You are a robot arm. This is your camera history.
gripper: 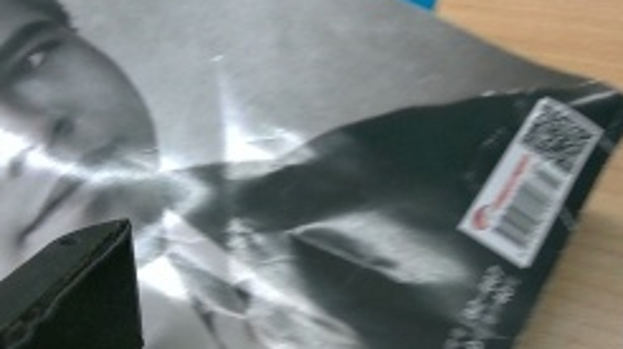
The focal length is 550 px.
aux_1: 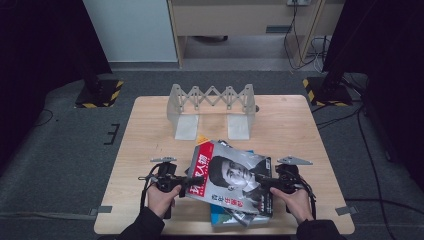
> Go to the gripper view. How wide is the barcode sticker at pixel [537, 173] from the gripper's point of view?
~0.016 m
